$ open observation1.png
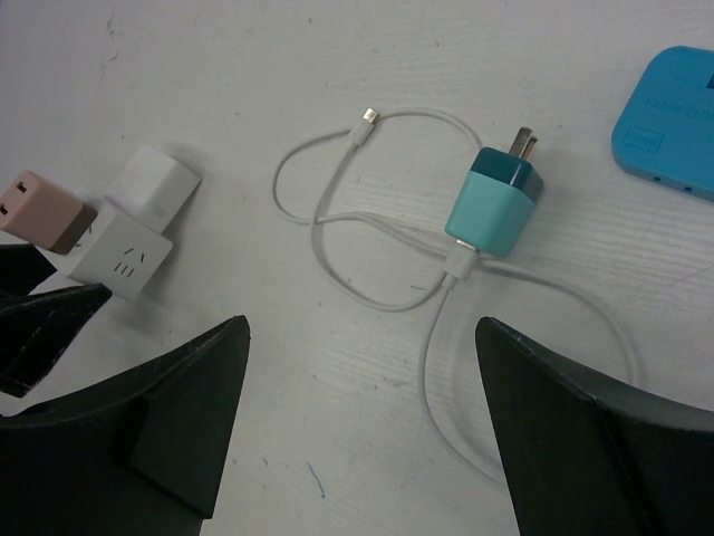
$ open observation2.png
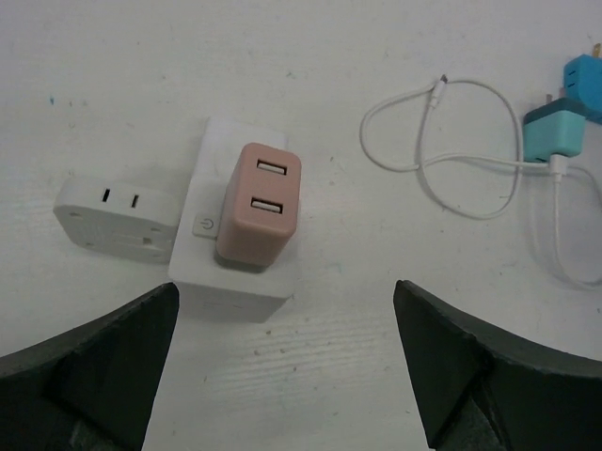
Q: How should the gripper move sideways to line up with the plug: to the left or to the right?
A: right
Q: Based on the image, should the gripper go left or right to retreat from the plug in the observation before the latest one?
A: left
